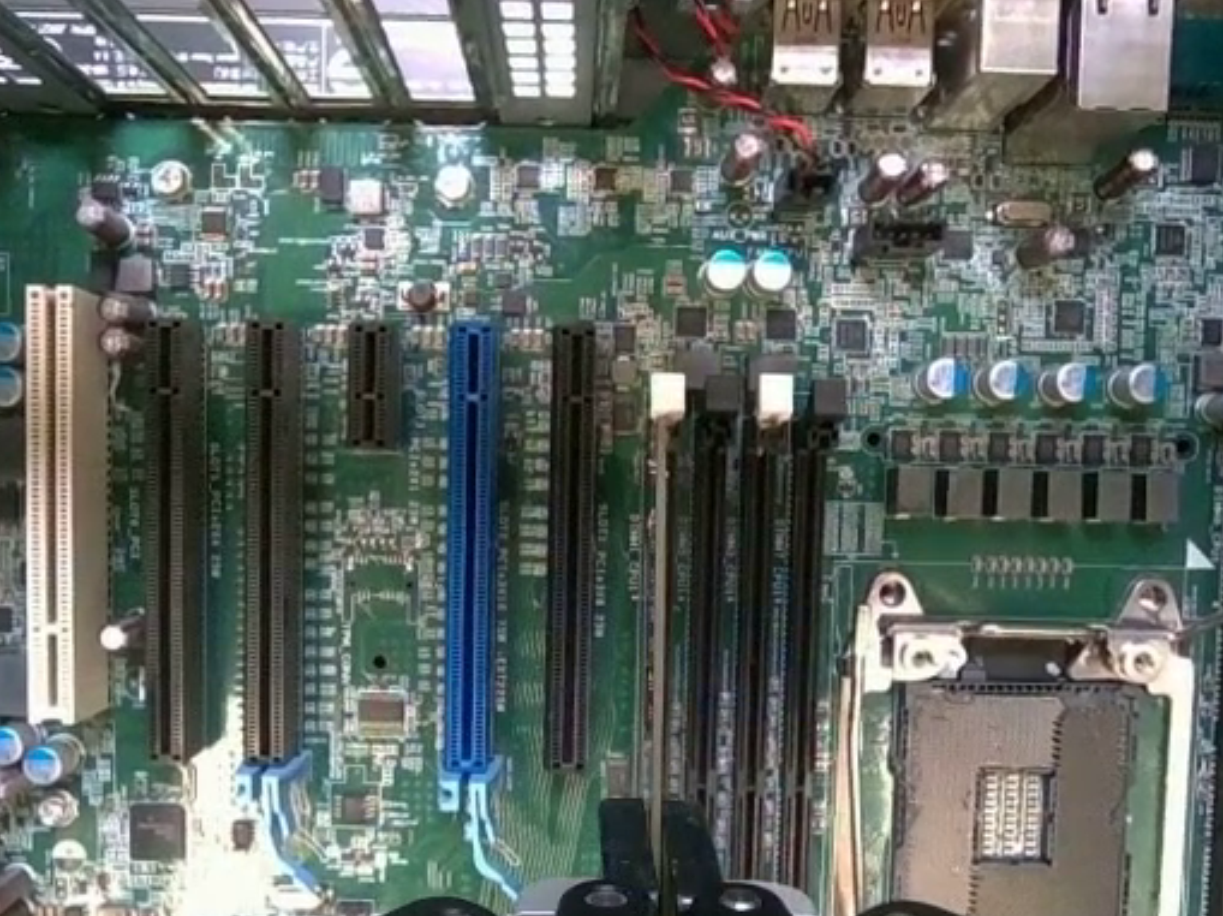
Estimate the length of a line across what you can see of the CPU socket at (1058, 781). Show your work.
Actual size ≈ 7.8 cm
Endpoints: (834, 775), (1191, 785)
Size in the image = √((1191 − 834)² + (785 − 775)²) = 357 px
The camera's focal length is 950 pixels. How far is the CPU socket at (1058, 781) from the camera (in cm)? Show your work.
Distance = focal length × actual size ÷ size in the image = 950 × 7.8 ÷ 357 = 20.8 cm
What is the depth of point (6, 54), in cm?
16.8
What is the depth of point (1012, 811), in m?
0.20
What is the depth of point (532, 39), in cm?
15.8
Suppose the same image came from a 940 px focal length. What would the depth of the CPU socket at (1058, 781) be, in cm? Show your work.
Distance = focal length × actual size ÷ size in the image = 940 × 7.8 ÷ 357 = 20.5 cm
